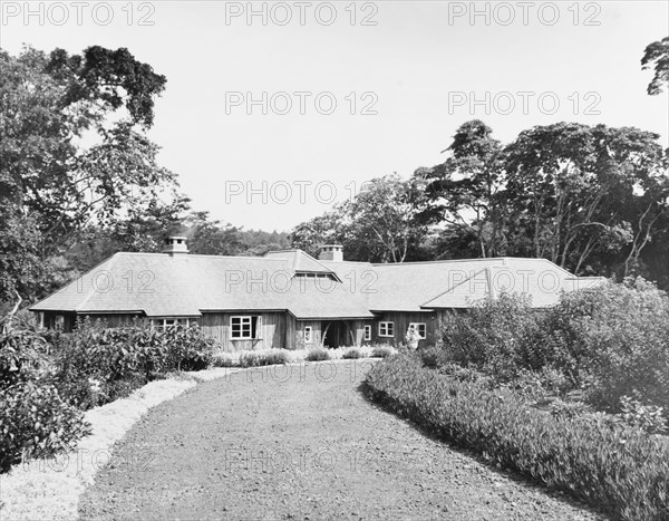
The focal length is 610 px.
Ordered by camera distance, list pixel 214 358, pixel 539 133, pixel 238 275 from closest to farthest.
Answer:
pixel 214 358, pixel 238 275, pixel 539 133

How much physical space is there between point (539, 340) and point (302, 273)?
19403 mm

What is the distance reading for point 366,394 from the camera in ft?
66.4

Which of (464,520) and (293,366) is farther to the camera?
(293,366)

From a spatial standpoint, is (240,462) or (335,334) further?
(335,334)

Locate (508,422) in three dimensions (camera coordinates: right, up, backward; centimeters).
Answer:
(357, -331, -1252)

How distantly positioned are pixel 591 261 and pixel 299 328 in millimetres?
29136

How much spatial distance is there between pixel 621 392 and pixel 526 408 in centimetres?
332

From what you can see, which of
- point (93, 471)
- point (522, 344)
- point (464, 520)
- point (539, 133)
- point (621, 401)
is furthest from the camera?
point (539, 133)

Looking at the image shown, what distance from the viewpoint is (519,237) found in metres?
54.2

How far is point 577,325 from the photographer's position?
64.0 feet

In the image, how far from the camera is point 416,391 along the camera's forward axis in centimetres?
1688

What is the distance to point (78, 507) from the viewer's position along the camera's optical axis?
33.0 ft

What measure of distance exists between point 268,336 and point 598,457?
25447mm

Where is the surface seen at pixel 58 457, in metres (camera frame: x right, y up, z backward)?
(-5.53, -3.95, -12.25)

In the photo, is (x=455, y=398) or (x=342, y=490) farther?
(x=455, y=398)

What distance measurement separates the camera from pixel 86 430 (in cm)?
1366

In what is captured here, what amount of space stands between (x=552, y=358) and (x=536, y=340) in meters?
0.85

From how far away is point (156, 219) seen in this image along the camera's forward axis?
42.4 meters

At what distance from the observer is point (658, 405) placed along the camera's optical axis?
15070 millimetres

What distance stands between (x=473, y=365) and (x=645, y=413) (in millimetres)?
8052

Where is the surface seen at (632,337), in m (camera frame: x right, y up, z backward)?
(7.90, -2.04, -16.19)

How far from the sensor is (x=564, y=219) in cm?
5044
